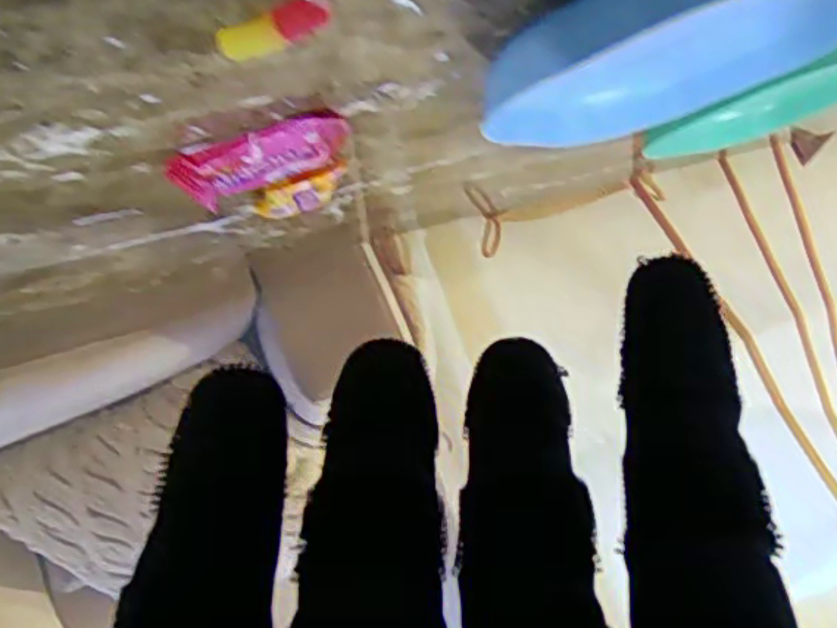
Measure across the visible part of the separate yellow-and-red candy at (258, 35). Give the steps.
Real size ≈ 3.1 cm
Opposite edges: (221, 52), (327, 6)
Size in the image = √((327 - 221)² + (52 - 6)²) = 116 px
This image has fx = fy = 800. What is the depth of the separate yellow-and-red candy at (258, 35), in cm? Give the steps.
Depth = focal length · real size / size in the image = 800 · 3.1 / 116 = 21.4 cm
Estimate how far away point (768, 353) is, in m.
0.706
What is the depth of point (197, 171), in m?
0.280
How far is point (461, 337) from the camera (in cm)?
61.0
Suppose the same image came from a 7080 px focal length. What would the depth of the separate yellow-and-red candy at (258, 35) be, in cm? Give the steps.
Depth = focal length · real size / size in the image = 7080 · 3.1 / 116 = 189.2 cm
